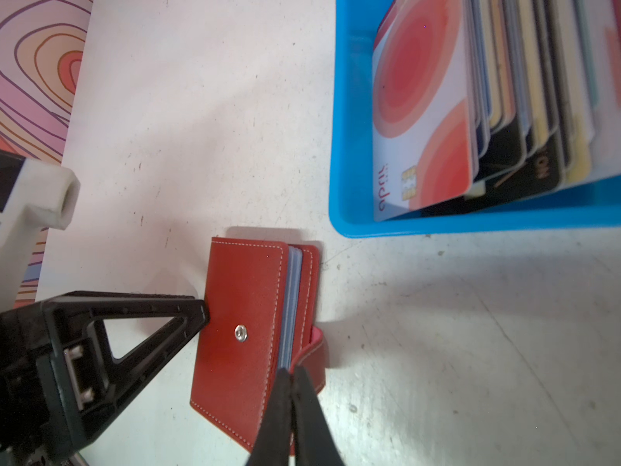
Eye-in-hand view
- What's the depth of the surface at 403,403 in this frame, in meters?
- 0.119 m
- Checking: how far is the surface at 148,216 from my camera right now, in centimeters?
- 25.2 cm
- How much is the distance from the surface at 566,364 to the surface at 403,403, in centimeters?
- 5.9 cm
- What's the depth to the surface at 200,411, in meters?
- 0.158 m
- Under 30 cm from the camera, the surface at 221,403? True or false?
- true
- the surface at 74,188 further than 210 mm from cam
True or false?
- false
